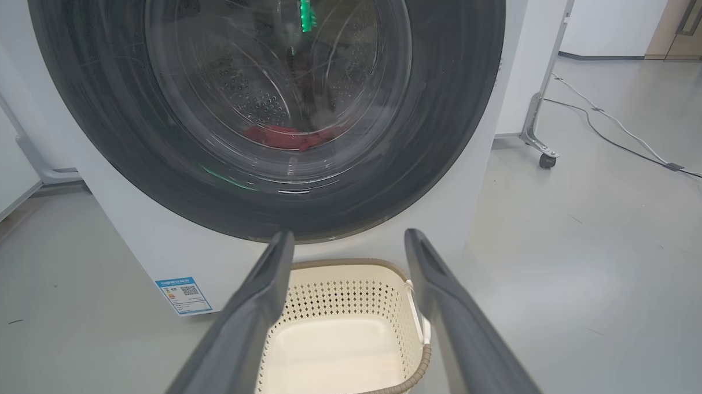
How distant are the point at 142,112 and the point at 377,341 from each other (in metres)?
0.484

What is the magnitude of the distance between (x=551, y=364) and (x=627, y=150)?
119.6 cm

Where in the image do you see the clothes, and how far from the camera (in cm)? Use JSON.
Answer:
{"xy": [287, 137], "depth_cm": 40.2}

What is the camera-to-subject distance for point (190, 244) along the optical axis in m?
0.415

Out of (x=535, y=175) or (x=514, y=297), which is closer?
(x=514, y=297)

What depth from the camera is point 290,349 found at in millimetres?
468

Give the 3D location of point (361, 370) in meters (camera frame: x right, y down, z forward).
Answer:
(0.018, 0.283, 0.447)

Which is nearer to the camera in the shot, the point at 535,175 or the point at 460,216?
the point at 460,216

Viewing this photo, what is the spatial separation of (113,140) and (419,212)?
0.423 meters

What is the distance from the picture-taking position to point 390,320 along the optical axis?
499 mm

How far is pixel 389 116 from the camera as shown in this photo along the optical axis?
38.4 cm

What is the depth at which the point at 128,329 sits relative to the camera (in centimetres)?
46.8

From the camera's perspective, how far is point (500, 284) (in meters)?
0.631

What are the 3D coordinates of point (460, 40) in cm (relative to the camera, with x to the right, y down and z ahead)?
(11.8, -16.9, 31.0)

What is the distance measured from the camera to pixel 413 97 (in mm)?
367

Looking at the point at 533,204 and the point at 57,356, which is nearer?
the point at 57,356

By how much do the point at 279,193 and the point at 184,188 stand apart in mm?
120

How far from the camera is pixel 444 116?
35.0 cm
